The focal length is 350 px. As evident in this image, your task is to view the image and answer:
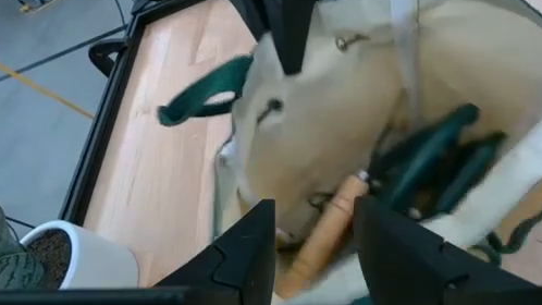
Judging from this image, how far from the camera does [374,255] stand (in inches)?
3.43

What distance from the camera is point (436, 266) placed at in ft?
0.21

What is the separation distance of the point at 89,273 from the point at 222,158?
181 mm

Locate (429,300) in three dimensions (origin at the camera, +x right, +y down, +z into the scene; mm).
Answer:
(28, 26, 62)

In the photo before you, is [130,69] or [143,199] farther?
[130,69]

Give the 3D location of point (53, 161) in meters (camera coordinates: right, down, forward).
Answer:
(-1.280, 0.054, 2.090)

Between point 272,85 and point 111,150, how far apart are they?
340 mm

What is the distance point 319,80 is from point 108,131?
0.37m

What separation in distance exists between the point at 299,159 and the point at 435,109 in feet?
0.32

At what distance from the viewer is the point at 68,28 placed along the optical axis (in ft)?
10.24

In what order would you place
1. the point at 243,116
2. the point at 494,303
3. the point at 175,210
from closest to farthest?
the point at 494,303, the point at 243,116, the point at 175,210

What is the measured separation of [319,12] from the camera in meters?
0.20

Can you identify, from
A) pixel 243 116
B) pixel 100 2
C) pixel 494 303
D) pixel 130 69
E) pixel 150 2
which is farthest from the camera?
pixel 100 2

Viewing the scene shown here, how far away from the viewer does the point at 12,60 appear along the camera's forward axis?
3232 millimetres

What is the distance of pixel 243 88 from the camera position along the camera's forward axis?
0.19 m

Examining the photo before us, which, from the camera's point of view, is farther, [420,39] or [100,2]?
[100,2]

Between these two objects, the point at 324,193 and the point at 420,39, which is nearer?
the point at 420,39

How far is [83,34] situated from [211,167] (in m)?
3.11

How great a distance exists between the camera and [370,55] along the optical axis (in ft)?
0.70

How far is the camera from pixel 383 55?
0.21 m

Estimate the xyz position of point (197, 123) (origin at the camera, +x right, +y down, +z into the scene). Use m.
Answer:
(-0.088, -0.035, 0.424)

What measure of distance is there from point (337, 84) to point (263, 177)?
74 mm

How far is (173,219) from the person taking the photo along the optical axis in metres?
0.36
